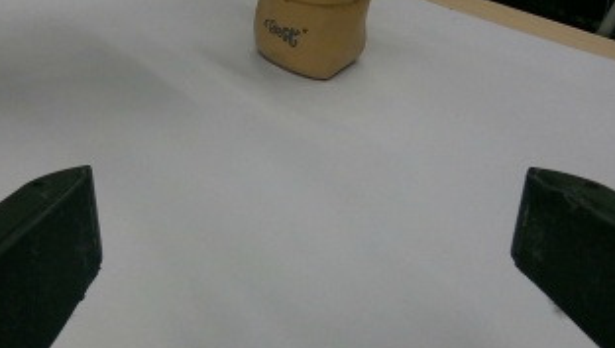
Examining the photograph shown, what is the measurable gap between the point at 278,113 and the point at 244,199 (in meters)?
0.08

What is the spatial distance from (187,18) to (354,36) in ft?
0.55

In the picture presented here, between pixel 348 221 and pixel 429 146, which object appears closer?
pixel 348 221

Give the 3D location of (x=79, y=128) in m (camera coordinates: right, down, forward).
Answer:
(-0.145, -0.029, 0.258)

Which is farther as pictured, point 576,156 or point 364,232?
point 576,156

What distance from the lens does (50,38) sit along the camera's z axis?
33.8 centimetres

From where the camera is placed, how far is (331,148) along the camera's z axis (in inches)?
10.15

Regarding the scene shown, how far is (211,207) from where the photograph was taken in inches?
8.62

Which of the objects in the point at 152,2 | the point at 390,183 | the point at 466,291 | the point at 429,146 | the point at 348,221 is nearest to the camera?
the point at 466,291

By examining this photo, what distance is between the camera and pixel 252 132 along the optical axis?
0.866 feet

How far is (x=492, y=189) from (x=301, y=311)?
0.13 metres

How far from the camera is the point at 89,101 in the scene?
0.912ft

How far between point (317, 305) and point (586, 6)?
1.81 meters

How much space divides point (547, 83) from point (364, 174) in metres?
0.17

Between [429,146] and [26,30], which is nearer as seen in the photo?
[429,146]

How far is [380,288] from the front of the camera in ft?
0.63

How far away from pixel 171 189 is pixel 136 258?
4.5cm

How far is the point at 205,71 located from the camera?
31.2 cm

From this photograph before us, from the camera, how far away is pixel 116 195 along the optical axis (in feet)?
0.72

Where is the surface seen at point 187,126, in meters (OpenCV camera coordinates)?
(-0.076, -0.030, 0.265)

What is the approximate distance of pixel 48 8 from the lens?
1.237 ft

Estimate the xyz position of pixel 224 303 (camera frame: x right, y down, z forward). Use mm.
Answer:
(-36, 55, 182)

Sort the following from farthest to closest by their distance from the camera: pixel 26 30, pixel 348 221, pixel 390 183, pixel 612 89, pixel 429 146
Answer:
pixel 26 30 > pixel 612 89 > pixel 429 146 > pixel 390 183 > pixel 348 221
